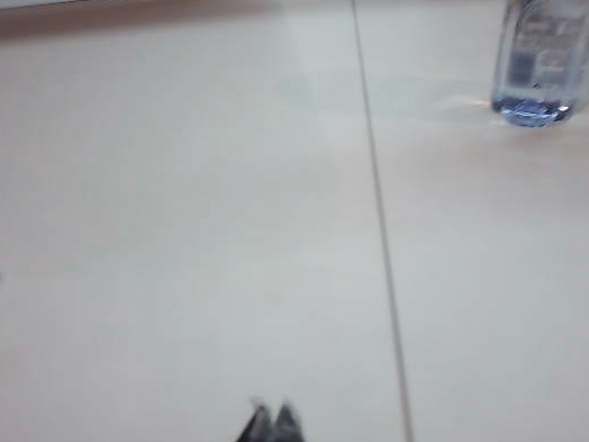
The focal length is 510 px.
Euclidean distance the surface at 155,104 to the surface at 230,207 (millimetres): 169
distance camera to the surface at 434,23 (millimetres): 522
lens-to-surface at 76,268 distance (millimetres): 333
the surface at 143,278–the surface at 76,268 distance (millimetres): 47
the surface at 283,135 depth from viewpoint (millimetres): 411
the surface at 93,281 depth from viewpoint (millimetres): 323
